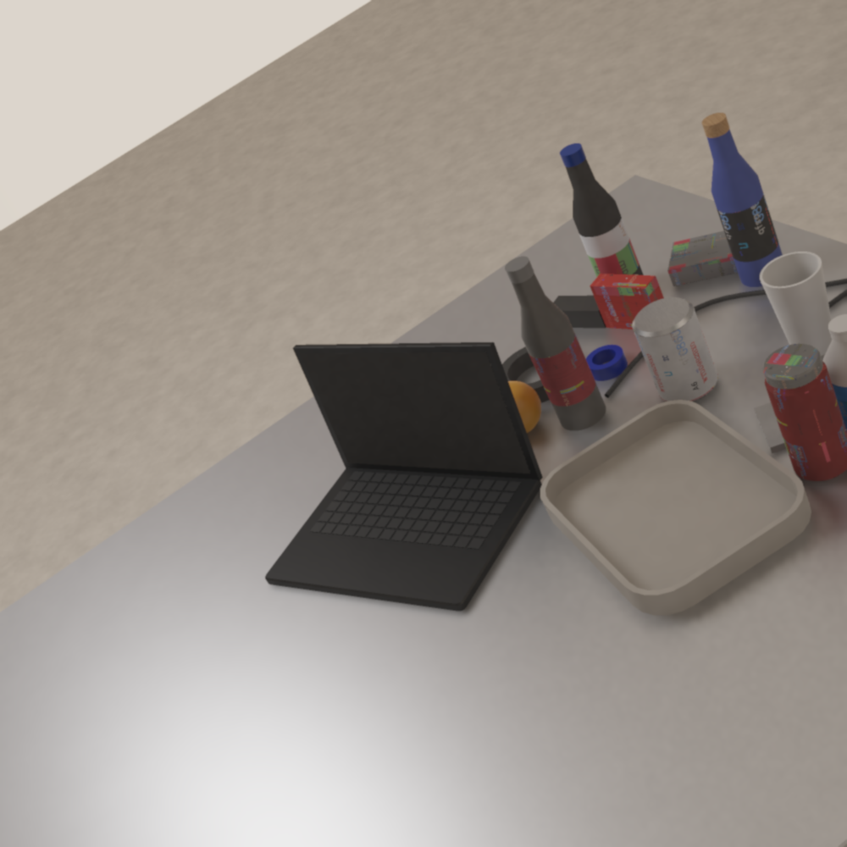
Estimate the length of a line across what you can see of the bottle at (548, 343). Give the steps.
Physical size: about 5.9 cm
Edge pixels: (529, 352), (575, 332)
Apparent size = sqrt((575 - 529)^2 + (352 - 332)^2) = 50 px
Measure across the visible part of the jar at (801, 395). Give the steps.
Physical size: about 15.0 cm
Edge pixels: (785, 345), (830, 479)
Apparent size = sqrt((830 - 785)^2 + (479 - 345)^2) = 141 px
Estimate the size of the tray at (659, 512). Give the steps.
Physical size: about 21.9 cm
Edge pixels: (589, 559), (758, 448)
Apparent size = sqrt((758 - 589)^2 + (559 - 448)^2) = 202 px
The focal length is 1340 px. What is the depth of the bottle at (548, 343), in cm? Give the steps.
Distance = focal length * physical size / apparent size = 1340 * 5.9 / 50 = 158.1 cm
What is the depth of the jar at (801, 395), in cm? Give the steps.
Distance = focal length * physical size / apparent size = 1340 * 15.0 / 141 = 142.6 cm
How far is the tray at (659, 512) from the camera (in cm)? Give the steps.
Distance = focal length * physical size / apparent size = 1340 * 21.9 / 202 = 145.3 cm
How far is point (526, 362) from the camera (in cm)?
179.4
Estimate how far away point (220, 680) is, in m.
1.555
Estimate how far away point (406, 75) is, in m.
5.047
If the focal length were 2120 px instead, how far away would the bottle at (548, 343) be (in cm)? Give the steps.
Distance = focal length * physical size / apparent size = 2120 * 5.9 / 50 = 250.2 cm
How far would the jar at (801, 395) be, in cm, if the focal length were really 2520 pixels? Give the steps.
Distance = focal length * physical size / apparent size = 2520 * 15.0 / 141 = 268.1 cm
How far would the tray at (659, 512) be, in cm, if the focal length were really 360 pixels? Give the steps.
Distance = focal length * physical size / apparent size = 360 * 21.9 / 202 = 39.0 cm
